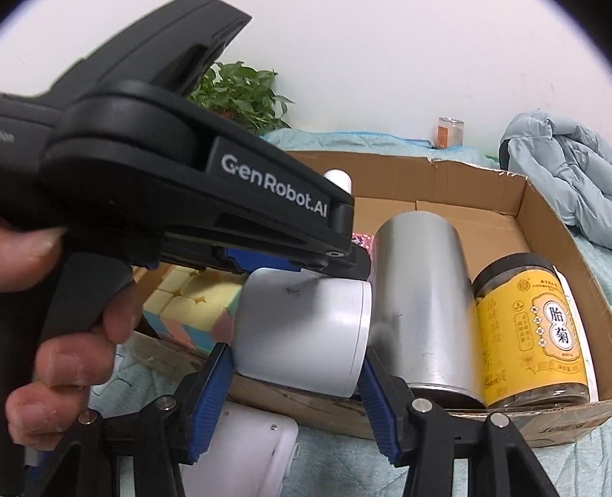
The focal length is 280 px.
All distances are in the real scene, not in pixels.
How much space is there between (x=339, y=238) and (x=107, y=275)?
7.3 centimetres

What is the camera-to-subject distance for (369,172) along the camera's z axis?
41.1 centimetres

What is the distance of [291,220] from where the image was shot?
6.9cm

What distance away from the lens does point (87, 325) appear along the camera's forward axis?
6.5cm

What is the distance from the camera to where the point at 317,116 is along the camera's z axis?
91.1 centimetres

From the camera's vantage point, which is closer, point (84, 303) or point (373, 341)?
point (84, 303)

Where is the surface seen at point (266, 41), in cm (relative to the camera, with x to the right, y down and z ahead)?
(-12.9, -75.1, 78.5)

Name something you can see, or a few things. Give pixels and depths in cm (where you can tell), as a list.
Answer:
- pastel cube (200, 308): 14.7 cm
- yellow-labelled jar (535, 337)

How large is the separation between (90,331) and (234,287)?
0.096 m

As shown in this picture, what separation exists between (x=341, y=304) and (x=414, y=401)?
0.161 ft

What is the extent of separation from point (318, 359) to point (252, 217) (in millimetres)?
66

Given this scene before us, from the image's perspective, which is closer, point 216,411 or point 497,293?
point 216,411

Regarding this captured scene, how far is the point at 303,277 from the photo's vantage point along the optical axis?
0.122m

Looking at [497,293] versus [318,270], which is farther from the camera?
[497,293]

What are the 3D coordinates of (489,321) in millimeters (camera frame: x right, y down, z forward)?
(122, 44, 150)

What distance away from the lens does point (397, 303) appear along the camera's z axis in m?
0.153

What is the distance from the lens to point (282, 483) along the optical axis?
0.121 meters

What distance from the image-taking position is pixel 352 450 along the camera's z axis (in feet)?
0.492
